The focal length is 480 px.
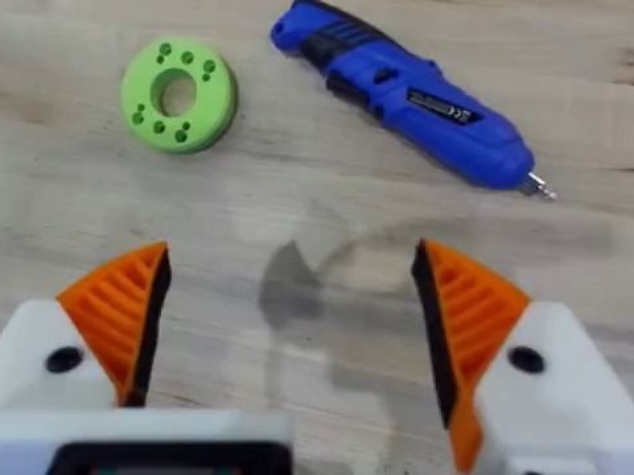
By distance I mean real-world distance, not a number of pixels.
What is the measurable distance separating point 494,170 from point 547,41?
0.118 meters

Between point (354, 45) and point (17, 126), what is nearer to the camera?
point (354, 45)

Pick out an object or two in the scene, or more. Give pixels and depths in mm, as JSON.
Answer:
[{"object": "screwdriver", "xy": [410, 98], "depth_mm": 324}, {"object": "green disc", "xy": [178, 96], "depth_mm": 383}]

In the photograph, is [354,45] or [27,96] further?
[27,96]

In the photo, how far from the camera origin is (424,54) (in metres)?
0.367

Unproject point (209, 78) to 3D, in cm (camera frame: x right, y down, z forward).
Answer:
(-8.3, -12.2, 36.2)

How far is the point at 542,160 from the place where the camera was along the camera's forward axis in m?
0.359

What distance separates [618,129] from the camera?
0.355 metres

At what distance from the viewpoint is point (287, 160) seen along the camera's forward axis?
0.376 metres

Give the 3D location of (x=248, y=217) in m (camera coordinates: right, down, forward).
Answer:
(-0.054, -0.016, 0.378)

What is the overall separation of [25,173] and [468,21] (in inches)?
14.83

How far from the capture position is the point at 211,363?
380 mm

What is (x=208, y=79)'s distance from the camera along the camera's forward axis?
0.364 meters

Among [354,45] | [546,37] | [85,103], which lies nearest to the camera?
[354,45]

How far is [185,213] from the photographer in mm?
382

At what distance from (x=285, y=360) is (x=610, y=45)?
1.080 ft

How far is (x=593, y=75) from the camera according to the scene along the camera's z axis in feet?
1.171

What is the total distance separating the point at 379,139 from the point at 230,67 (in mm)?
132
